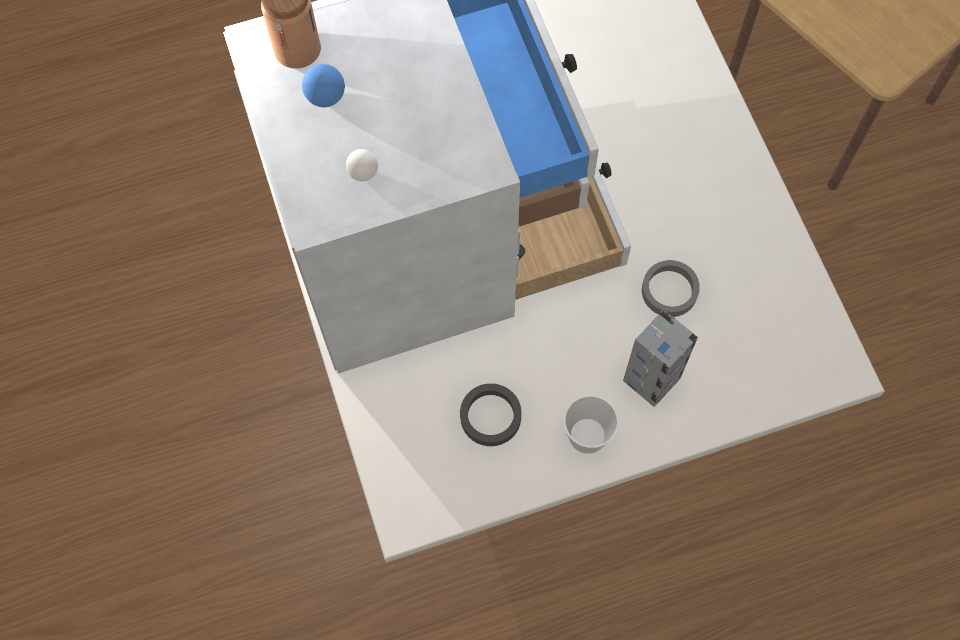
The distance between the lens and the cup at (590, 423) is 6.7 feet.
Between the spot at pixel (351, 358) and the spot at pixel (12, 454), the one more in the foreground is the spot at pixel (351, 358).
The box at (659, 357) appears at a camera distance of 6.2 feet.
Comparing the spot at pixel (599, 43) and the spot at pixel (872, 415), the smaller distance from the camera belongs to the spot at pixel (599, 43).
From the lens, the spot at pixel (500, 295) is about 6.6 feet away.
